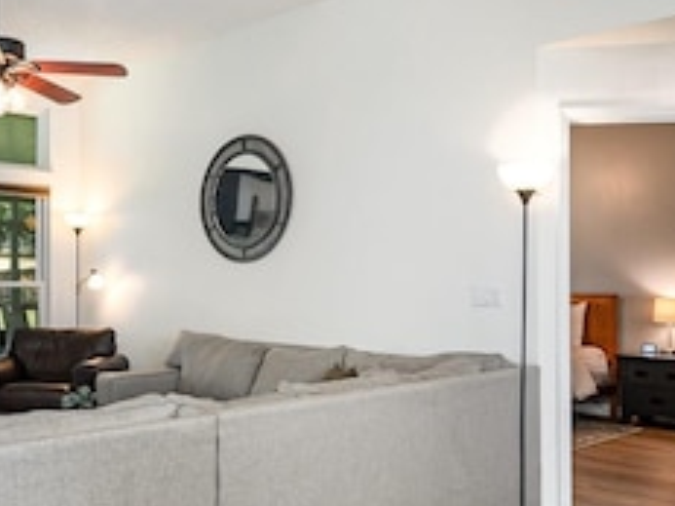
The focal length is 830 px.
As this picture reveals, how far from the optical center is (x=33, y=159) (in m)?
7.22

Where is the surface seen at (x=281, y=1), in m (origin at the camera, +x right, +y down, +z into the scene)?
(-0.41, -1.66, 5.67)

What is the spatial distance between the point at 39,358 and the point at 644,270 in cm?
521

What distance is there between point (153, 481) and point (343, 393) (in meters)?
1.10

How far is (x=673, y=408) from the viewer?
734cm

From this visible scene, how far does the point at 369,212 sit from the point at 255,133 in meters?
1.18

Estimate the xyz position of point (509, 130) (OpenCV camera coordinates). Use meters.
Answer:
(0.87, -0.66, 4.92)

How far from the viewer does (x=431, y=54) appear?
5214 mm

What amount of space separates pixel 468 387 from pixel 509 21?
80.1 inches

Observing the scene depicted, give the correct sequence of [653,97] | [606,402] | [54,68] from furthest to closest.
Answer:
[606,402] > [653,97] > [54,68]

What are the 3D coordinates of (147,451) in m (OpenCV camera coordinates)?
(-0.60, 0.63, 2.56)

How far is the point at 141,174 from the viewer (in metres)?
6.90

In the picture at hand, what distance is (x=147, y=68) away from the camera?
690 centimetres

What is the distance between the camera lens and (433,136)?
5.20 m

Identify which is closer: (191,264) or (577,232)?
(191,264)

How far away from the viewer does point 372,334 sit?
5397 millimetres

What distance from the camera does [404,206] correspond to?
5305mm

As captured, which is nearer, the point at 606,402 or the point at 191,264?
the point at 191,264

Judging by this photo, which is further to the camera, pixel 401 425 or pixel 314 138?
pixel 314 138

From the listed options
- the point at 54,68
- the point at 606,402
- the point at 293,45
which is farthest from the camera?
the point at 606,402

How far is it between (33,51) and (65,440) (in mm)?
4644

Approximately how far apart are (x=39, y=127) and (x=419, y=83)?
3.75 metres

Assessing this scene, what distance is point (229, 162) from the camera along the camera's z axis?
20.5 feet
